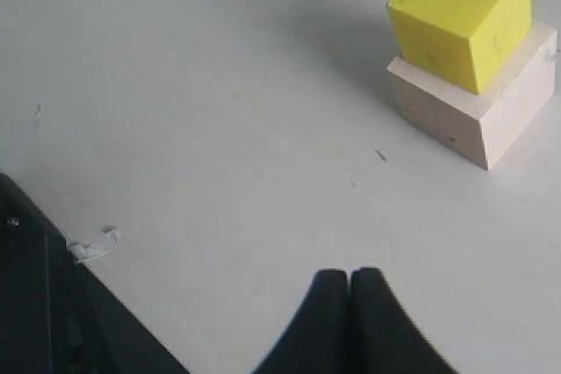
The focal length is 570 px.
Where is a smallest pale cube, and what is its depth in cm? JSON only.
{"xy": [479, 126], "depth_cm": 36.4}
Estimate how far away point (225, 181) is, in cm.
48.9
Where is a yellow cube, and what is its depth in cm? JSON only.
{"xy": [461, 9], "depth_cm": 32.2}
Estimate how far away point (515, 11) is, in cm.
33.9
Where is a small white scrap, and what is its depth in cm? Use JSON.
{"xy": [105, 244], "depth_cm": 49.7}
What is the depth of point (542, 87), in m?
0.41
